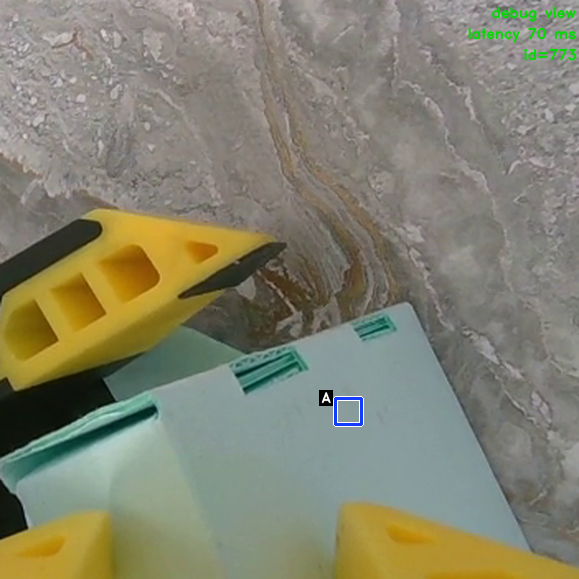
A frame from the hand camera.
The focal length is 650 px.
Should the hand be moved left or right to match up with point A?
right
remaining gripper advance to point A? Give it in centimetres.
about 3.2 centimetres
